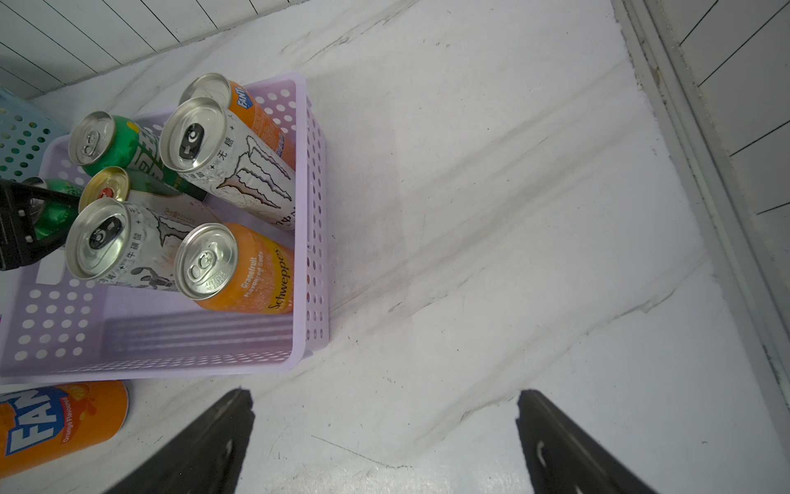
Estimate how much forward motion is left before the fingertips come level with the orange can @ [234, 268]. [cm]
11cm.

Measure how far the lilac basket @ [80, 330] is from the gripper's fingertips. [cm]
44cm.

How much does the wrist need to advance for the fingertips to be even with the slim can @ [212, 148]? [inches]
5in.

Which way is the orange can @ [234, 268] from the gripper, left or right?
Left.

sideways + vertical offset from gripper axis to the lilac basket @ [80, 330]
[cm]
Left by 37cm / down by 14cm.

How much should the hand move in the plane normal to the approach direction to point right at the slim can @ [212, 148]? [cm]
Left by 12cm / up by 6cm.

